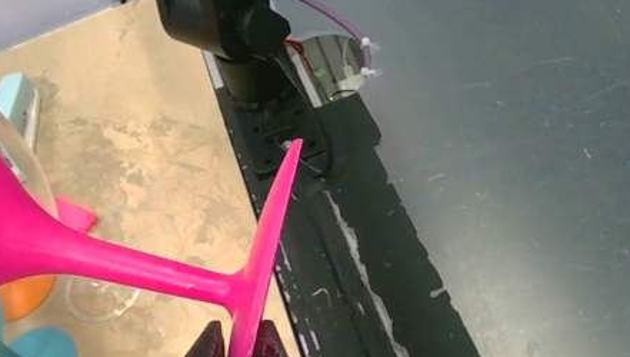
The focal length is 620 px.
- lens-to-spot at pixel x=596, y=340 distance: 40.0 cm
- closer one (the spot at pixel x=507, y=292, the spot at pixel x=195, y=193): the spot at pixel x=507, y=292
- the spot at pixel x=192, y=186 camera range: 55.0 cm
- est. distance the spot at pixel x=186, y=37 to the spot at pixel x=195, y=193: 13.4 cm
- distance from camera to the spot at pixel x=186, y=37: 49.9 cm
